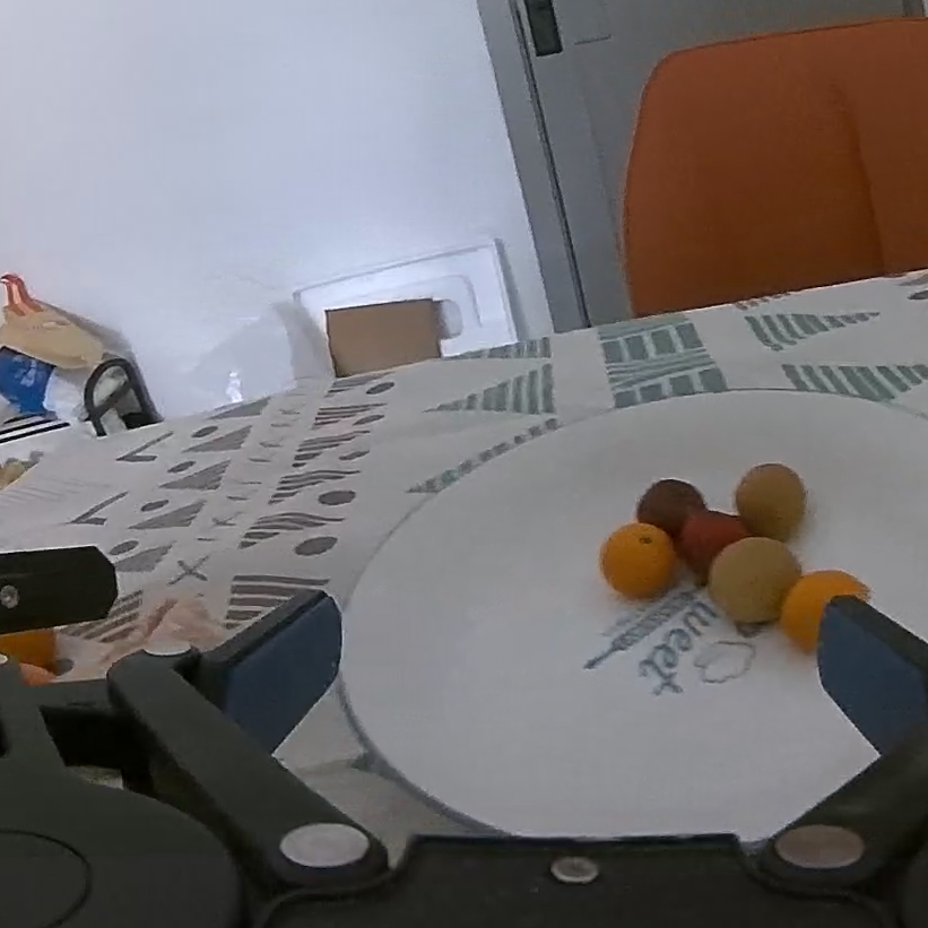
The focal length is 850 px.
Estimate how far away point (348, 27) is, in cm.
152.2
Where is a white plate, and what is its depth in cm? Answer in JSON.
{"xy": [540, 702], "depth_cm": 23.8}
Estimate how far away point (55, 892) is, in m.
0.044
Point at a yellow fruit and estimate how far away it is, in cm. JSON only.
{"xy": [748, 580], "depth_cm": 24.2}
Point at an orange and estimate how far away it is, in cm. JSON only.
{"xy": [641, 554], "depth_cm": 26.7}
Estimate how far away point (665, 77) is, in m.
0.716
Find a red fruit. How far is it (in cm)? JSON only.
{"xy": [710, 534], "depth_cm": 26.8}
